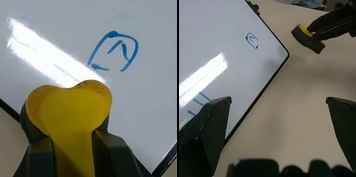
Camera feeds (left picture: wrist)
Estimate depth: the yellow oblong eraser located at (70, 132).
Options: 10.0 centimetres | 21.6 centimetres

10.0 centimetres

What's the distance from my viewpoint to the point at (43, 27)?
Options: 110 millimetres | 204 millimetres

204 millimetres

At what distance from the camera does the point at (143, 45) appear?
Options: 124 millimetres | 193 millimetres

193 millimetres

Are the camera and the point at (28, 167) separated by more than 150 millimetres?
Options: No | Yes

No

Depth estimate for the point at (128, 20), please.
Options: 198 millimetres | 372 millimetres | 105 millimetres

198 millimetres

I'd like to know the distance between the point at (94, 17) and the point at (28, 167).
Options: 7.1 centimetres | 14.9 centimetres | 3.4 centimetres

14.9 centimetres

